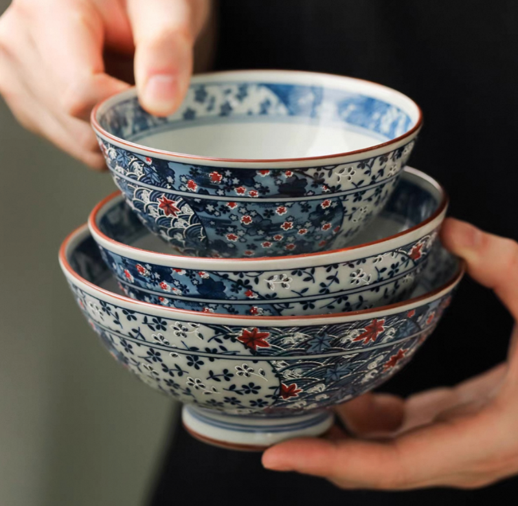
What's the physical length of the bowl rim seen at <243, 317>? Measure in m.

Around 0.13 m.

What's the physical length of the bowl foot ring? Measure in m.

Around 0.06 m.

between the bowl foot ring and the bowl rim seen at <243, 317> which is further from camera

The bowl foot ring.

